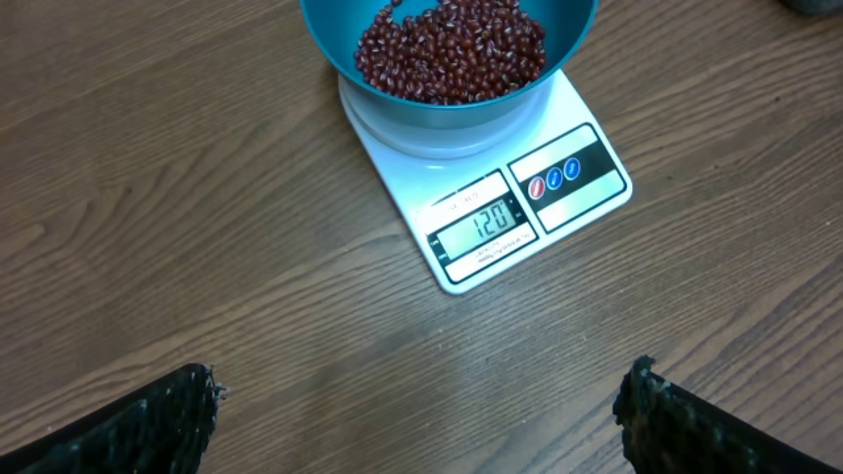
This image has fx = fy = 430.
fingers to the white scale @ column 502, row 183 forward along the gripper's pointing direction: 21 cm
L/R of the display @ column 490, row 221 w.r.t. gripper: Right
the white scale @ column 502, row 183 side-to-side offset from the gripper axis: 5 cm right
